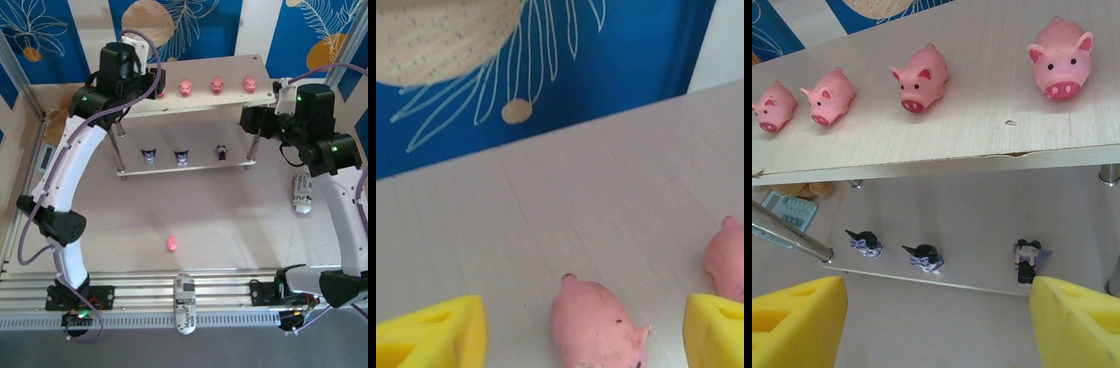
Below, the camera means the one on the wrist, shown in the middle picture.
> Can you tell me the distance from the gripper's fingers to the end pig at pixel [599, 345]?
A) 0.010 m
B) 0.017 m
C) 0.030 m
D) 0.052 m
D)
